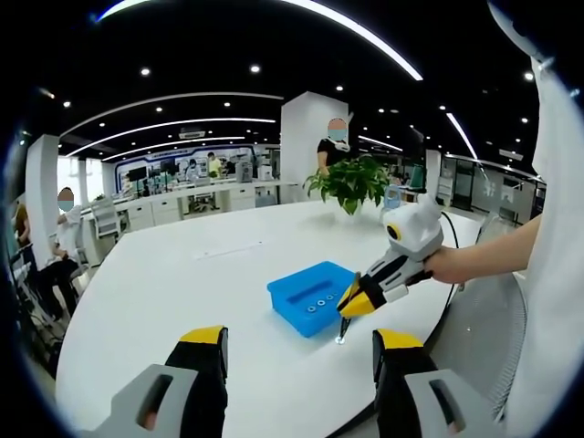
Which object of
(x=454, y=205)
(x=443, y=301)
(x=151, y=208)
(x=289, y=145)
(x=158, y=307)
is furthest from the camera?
(x=454, y=205)

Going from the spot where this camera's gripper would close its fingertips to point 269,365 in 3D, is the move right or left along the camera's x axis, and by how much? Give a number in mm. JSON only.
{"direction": "left", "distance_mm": 53}

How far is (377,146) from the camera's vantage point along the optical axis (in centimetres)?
463.6

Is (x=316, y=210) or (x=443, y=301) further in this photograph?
(x=316, y=210)

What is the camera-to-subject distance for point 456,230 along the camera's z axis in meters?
0.858

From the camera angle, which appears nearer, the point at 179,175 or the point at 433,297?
the point at 433,297

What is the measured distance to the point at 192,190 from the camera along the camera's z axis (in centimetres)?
262.5

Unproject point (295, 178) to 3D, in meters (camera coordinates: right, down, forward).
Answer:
(-0.141, -1.021, 3.291)

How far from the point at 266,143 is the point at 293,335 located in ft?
19.663

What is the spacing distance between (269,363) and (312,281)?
0.696ft

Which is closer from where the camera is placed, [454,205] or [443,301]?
[443,301]

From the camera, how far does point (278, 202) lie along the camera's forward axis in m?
4.052

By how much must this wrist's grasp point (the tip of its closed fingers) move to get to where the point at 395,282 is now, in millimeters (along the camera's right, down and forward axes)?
(116, 1, 109)

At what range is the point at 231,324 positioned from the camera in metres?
0.310

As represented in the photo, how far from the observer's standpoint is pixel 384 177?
81.1 centimetres

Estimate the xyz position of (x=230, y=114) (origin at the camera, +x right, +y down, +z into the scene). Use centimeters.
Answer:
(-188.5, -315.5, 400.4)

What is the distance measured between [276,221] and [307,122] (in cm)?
248.9

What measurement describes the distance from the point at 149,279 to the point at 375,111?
459.2 centimetres

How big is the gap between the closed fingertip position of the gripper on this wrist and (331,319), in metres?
0.226

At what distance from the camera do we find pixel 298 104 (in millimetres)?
2780

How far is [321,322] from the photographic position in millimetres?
297

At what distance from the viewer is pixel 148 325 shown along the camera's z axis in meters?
0.261

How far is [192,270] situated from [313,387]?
44.2 centimetres

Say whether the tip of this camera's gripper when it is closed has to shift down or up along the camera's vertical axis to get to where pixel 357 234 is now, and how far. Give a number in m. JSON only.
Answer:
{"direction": "up", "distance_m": 0.068}

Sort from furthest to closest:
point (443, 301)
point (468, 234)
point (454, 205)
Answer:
1. point (454, 205)
2. point (468, 234)
3. point (443, 301)

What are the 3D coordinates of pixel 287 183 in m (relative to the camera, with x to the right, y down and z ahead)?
(-0.253, -0.868, 3.104)

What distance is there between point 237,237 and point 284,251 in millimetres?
229
